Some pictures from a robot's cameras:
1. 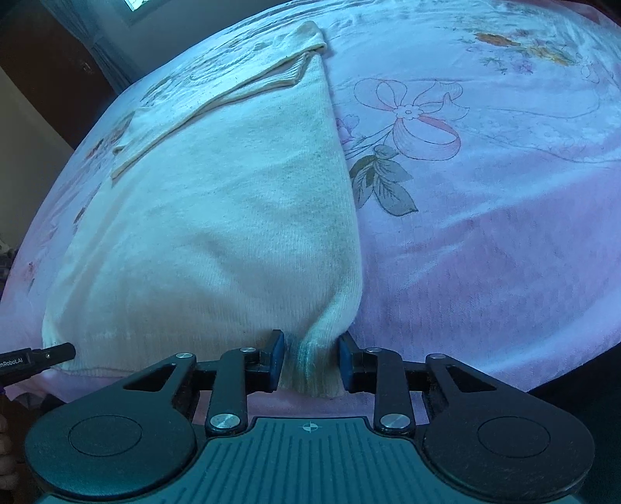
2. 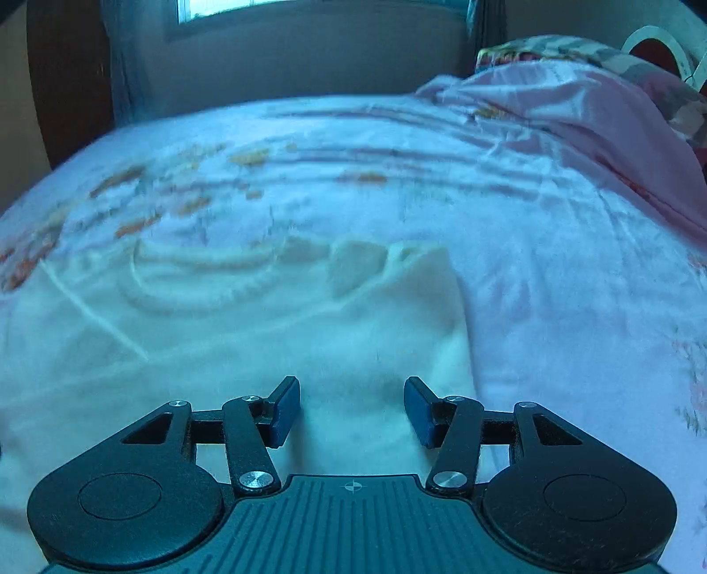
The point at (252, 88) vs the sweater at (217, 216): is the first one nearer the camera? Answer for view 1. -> No.
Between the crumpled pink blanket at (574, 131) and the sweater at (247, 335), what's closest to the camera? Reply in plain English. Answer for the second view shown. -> Of the crumpled pink blanket at (574, 131) and the sweater at (247, 335), the lower depth value goes to the sweater.
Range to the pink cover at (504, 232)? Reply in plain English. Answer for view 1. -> The pink cover at (504, 232) sits 12.3 cm from the camera.
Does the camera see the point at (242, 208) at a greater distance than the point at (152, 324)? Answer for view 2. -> Yes.
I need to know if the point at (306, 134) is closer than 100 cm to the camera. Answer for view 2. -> Yes.
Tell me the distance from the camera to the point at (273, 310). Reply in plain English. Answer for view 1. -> The camera is separated from the point at (273, 310) by 15.3 cm.
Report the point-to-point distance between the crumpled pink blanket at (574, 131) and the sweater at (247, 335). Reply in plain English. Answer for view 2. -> A string stretched from the crumpled pink blanket at (574, 131) to the sweater at (247, 335) would measure 60.0 cm.
